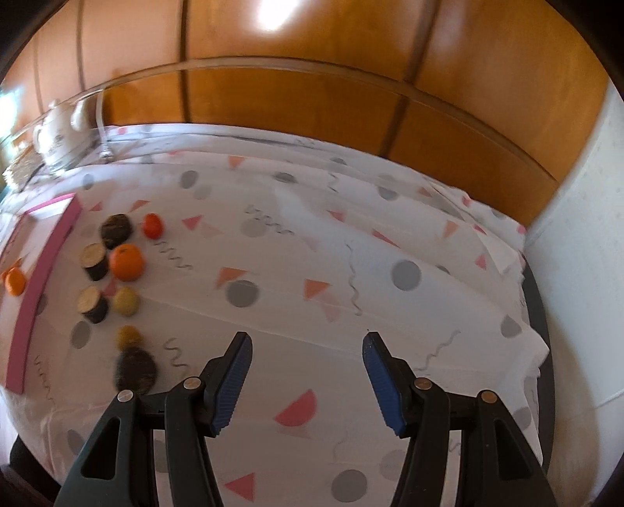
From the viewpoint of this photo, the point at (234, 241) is twenty-five centimetres away.
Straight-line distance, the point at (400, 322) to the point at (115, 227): thirty-four centimetres.
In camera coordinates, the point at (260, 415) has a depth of sixteen centimetres.
